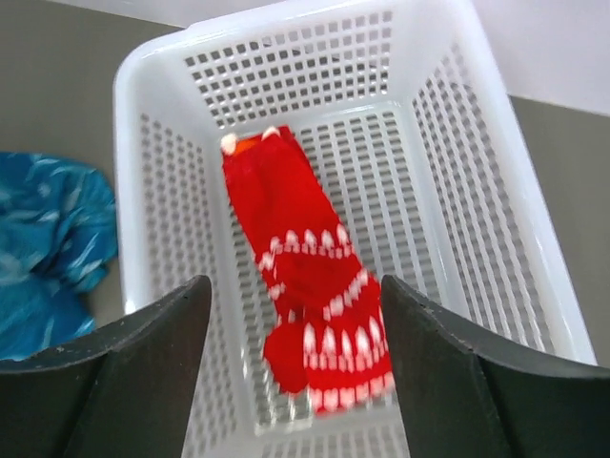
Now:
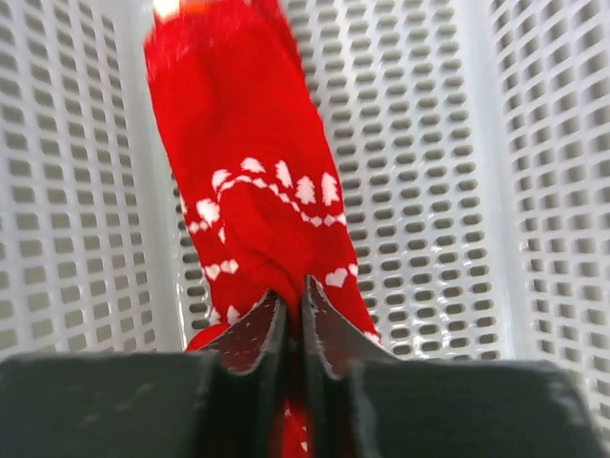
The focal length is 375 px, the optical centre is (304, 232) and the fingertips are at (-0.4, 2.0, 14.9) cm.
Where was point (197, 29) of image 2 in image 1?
[254, 157]
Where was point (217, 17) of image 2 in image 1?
[263, 148]
